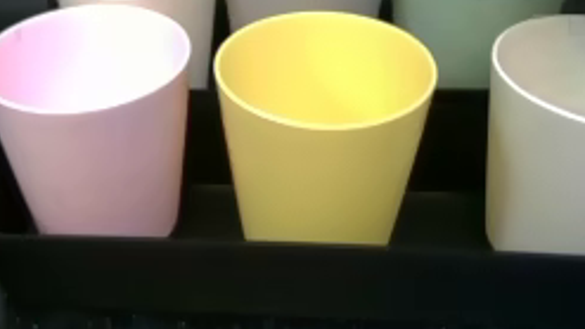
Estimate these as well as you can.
<question>If every pixel's y were replaced by height minus y, which side would the pale pink cup at (79, 72) land on, right or left?</question>
<answer>Left</answer>
<question>If this image were rotated a full 360 degrees, on which side of the pale pink cup at (79, 72) would the yellow cup at (320, 74) be, right or left?</question>
<answer>Right</answer>
